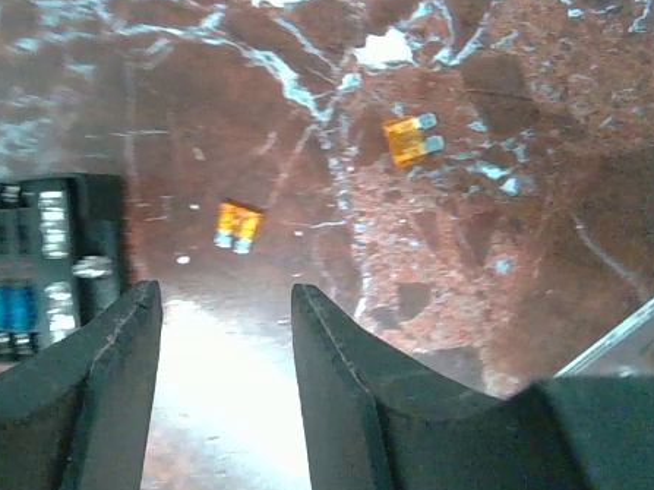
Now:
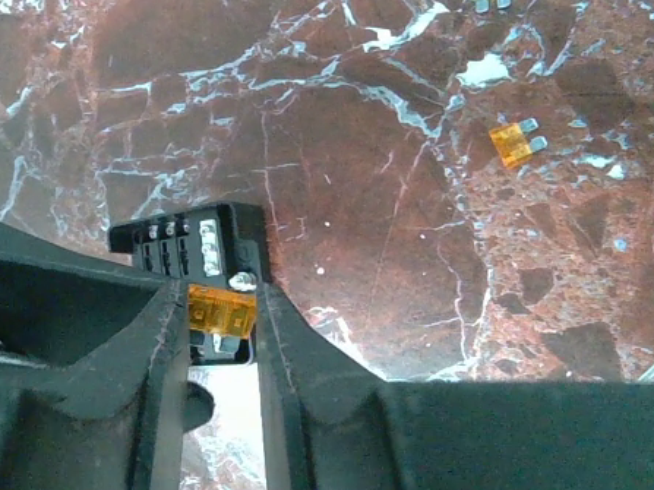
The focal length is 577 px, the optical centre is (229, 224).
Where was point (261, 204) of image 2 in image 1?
[121, 174]
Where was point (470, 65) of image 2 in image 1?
[370, 40]
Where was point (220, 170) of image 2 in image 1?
[76, 128]
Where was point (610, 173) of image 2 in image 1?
[504, 187]
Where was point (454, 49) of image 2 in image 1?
[355, 17]
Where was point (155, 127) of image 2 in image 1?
[1, 65]
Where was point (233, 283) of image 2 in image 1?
[77, 269]
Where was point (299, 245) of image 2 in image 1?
[161, 227]
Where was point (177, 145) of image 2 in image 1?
[26, 91]
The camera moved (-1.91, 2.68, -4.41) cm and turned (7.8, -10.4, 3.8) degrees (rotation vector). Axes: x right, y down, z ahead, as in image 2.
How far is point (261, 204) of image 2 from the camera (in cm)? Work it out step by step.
Match in image 1: (121, 174)
Lens distortion: small
Without the rotation = (121, 174) rotated by (-7.8, 10.4, -3.8) degrees = (227, 257)
Disparity in y = 257 - 204 = 53 px
Pixels from centre = 257 - 224 = 33 px
Depth = (focal length * move down - pixels from centre * move ahead) / disparity = (577 * 2.68 - 33 * (-4.41)) / 53 = (1546.36 - (-145.53)) / 53 = 1691.89 / 53 = 31.9 cm
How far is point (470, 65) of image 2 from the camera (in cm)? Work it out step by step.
Match in image 1: (370, 40)
Lens distortion: small
Without the rotation = (370, 40) rotated by (-7.8, 10.4, -3.8) degrees = (470, 103)
Disparity in y = 103 - 65 = 38 px
Pixels from centre = 103 - 224 = -121 px
Depth = (focal length * move down - pixels from centre * move ahead) / disparity = (577 * 2.68 - (-121) * (-4.41)) / 38 = (1546.36 - 533.61) / 38 = 1012.75 / 38 = 26.7 cm
